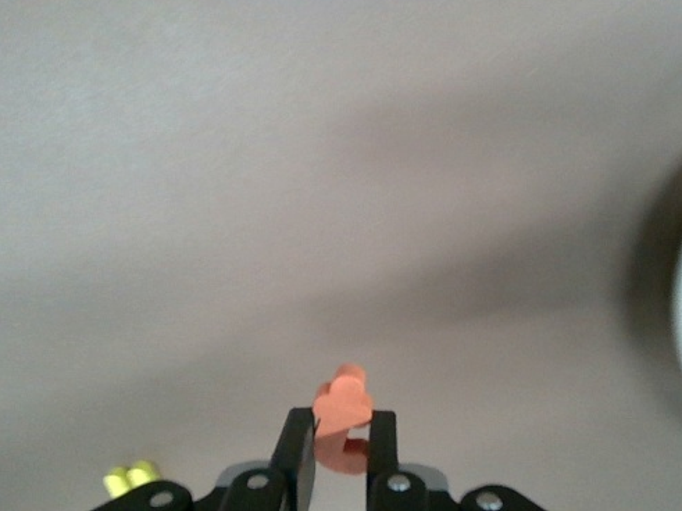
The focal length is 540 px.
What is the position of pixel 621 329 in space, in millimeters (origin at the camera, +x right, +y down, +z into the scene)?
(144, 38, 266)

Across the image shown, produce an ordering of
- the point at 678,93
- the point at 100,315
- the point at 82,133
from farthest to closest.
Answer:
the point at 100,315, the point at 82,133, the point at 678,93

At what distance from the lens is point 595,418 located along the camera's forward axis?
28.3cm

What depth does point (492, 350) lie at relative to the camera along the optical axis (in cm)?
27.4

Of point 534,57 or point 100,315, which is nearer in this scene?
point 534,57

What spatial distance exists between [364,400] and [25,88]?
214mm

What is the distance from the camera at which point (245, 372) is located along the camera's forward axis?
0.941ft

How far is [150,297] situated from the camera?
0.910ft

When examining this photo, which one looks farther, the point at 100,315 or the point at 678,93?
the point at 100,315

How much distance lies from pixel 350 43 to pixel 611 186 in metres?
0.138

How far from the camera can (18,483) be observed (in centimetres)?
31.7

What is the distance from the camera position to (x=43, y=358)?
292 millimetres

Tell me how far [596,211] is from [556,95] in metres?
0.059

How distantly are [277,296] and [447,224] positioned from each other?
92 millimetres

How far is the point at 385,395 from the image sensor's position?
28.6 cm

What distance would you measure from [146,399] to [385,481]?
0.697 feet

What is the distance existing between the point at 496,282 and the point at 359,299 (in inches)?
2.72

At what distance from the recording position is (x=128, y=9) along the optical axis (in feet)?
0.776

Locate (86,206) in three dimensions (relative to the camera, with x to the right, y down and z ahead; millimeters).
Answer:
(-121, -24, 265)

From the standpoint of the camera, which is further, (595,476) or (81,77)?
(595,476)

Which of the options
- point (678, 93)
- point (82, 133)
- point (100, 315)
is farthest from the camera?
point (100, 315)

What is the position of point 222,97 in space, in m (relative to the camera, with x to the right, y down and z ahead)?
(-0.053, -0.071, 0.245)

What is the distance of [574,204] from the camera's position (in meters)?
0.249
